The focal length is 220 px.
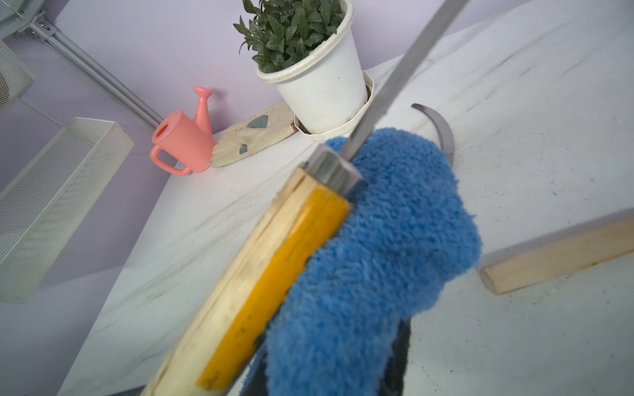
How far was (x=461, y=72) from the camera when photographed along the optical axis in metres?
0.343

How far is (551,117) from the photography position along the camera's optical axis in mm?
251

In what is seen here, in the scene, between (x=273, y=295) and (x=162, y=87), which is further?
(x=162, y=87)

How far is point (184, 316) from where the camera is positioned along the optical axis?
14.15 inches

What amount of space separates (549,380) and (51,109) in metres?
0.874

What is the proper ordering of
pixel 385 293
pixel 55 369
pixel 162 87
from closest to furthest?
pixel 385 293 < pixel 55 369 < pixel 162 87

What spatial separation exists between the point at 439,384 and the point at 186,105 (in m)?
0.755

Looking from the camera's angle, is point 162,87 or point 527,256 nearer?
point 527,256

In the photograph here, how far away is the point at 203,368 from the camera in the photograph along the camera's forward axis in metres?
0.061

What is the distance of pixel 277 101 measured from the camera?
0.581 meters

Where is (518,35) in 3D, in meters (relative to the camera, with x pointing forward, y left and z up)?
(0.328, -0.305, 0.218)

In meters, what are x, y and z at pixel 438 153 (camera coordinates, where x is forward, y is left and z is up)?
(0.069, -0.039, 0.012)

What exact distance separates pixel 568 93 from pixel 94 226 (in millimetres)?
882

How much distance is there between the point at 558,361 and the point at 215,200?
1.692 ft

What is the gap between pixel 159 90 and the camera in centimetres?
60.6

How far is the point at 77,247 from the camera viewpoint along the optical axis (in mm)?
501

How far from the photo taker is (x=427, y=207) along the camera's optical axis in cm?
6.0
